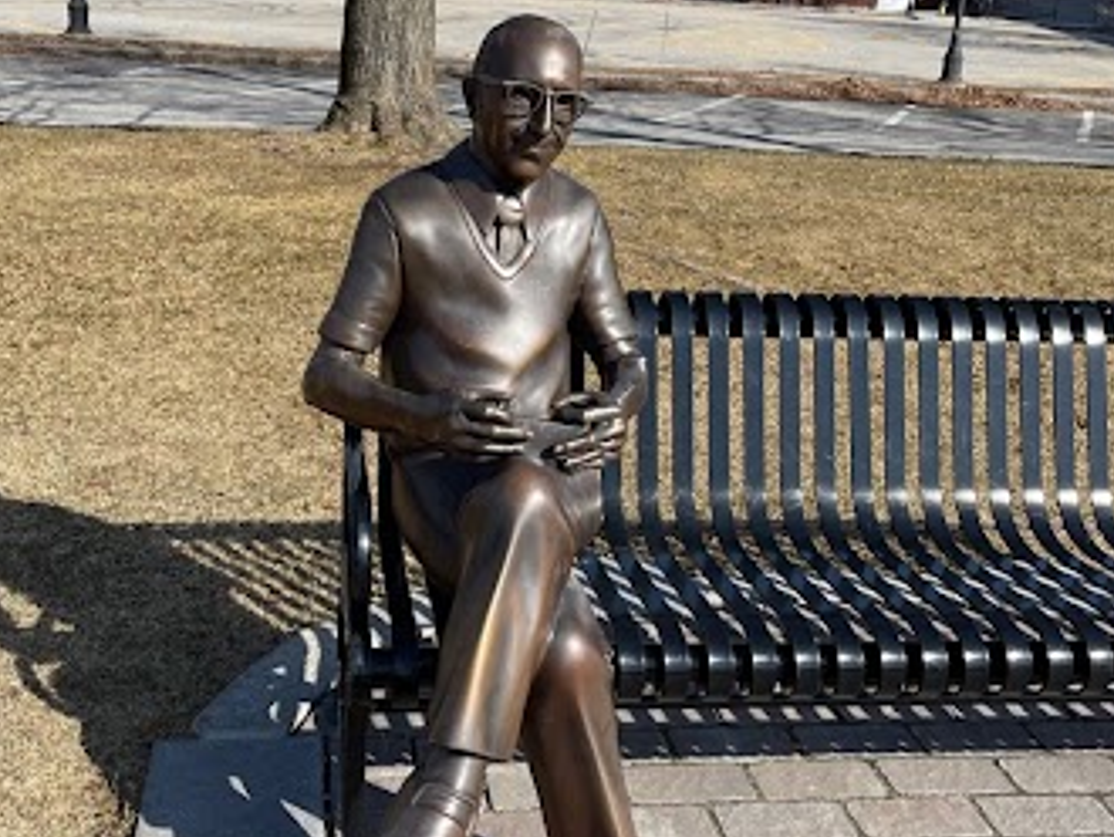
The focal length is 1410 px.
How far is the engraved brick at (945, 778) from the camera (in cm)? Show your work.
Opposite edges: (882, 775), (1007, 776)
True size ≈ 32.2 cm
Apparent size = √((1007 − 882)² + (776 − 775)²) = 125 px
Depth = focal length × true size ÷ apparent size = 1410 × 32.2 ÷ 125 = 363.2 cm
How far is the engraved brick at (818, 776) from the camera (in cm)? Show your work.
Opposite edges: (754, 780), (882, 777)
True size ≈ 32.6 cm
Apparent size = √((882 − 754)² + (780 − 777)²) = 128 px
Depth = focal length × true size ÷ apparent size = 1410 × 32.6 ÷ 128 = 359.1 cm
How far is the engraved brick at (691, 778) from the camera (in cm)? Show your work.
Opposite edges: (628, 784), (749, 779)
True size ≈ 30.5 cm
Apparent size = √((749 − 628)² + (784 − 779)²) = 121 px
Depth = focal length × true size ÷ apparent size = 1410 × 30.5 ÷ 121 = 355.4 cm
